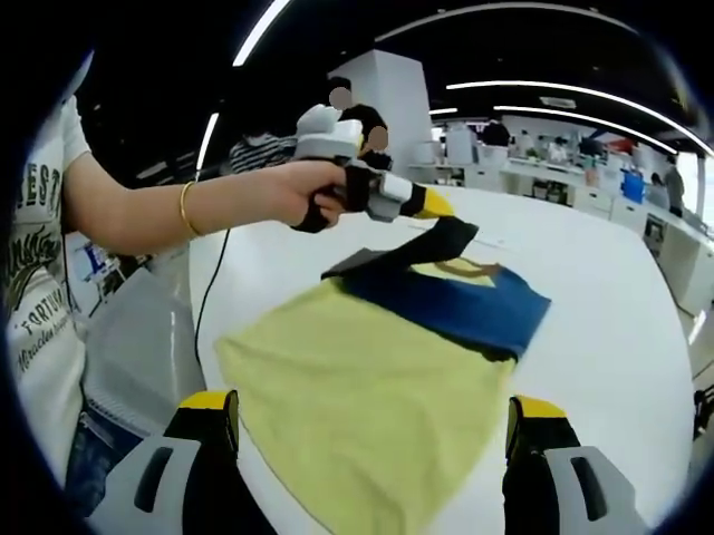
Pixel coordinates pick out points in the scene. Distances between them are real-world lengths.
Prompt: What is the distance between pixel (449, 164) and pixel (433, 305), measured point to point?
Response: It's about 252.2 centimetres.

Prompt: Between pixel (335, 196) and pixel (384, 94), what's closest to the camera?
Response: Pixel (335, 196), I think.

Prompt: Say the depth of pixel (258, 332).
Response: That's 32.9 centimetres.

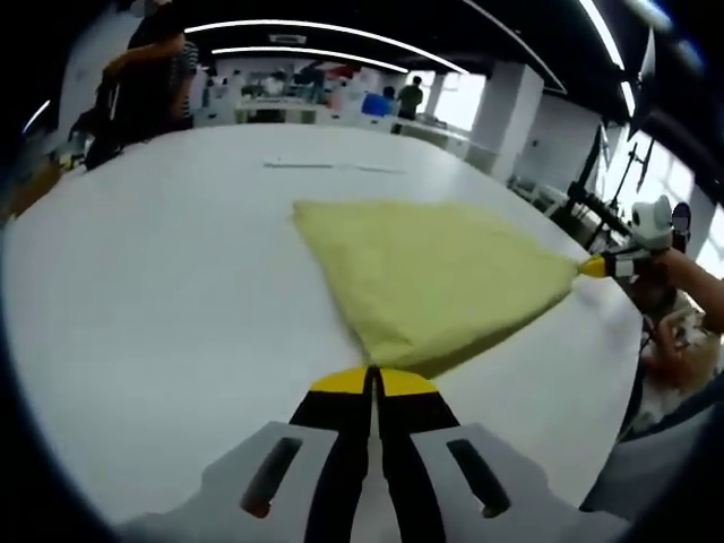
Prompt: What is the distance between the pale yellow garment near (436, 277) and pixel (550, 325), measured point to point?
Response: It's about 14.6 centimetres.

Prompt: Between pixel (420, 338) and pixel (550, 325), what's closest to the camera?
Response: Pixel (420, 338), I think.

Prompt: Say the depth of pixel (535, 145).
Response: That's 351.2 centimetres.

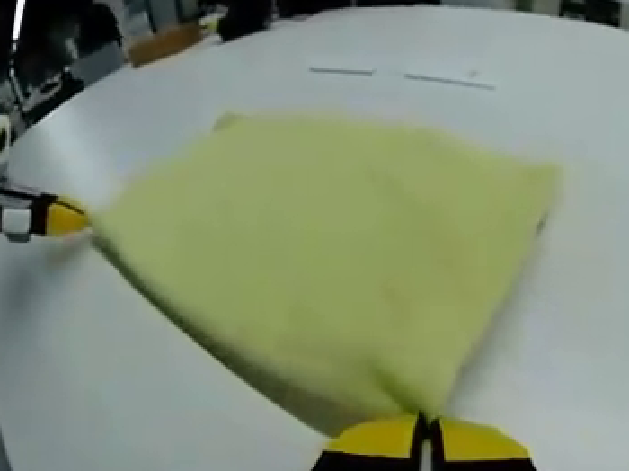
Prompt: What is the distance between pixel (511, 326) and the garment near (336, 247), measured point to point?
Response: It's about 9.7 centimetres.

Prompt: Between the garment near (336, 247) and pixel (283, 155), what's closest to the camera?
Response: The garment near (336, 247), I think.

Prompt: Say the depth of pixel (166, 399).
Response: That's 18.1 centimetres.

